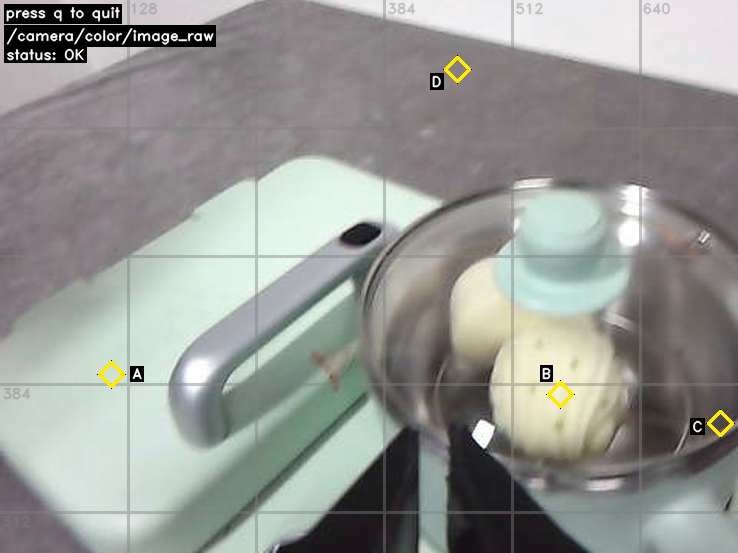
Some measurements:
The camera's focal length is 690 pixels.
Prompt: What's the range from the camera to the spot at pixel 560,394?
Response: The depth is 10.0 inches.

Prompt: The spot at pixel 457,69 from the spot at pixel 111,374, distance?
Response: It comes to 21.2 inches.

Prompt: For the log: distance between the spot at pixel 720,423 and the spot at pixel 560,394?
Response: It's about 2.3 inches.

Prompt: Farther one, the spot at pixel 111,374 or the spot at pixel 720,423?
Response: The spot at pixel 111,374 is further.

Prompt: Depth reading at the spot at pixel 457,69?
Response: Close to 29.7 inches.

